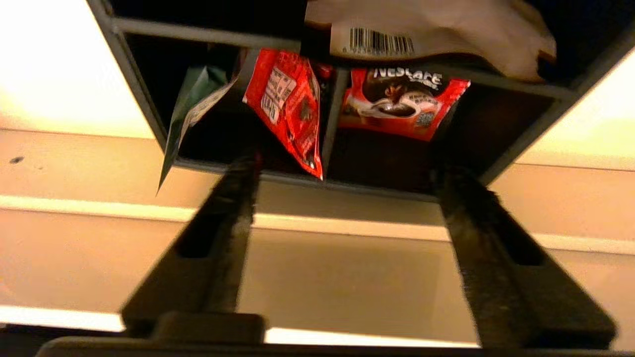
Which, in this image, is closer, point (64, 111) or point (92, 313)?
point (92, 313)

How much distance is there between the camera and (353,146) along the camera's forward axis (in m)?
0.199

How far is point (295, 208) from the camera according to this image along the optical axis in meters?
0.201

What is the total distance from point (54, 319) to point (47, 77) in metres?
0.156

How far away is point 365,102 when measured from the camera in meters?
0.192

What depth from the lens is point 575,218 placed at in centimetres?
20.4

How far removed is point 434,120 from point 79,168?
0.795 ft

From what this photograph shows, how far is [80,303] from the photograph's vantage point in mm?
161

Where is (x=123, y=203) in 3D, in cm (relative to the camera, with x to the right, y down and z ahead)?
(-12.3, 1.7, 20.0)

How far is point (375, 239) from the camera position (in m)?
0.203

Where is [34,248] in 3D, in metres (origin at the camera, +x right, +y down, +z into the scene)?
(-0.164, 0.042, 0.182)

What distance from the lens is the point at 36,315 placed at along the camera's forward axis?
0.523 ft

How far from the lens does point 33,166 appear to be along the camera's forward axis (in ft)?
0.715

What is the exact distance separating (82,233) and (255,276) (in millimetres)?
111

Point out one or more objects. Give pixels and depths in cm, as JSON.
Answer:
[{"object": "box", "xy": [386, 158], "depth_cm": 19.6}]

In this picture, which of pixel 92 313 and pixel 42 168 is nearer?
pixel 92 313
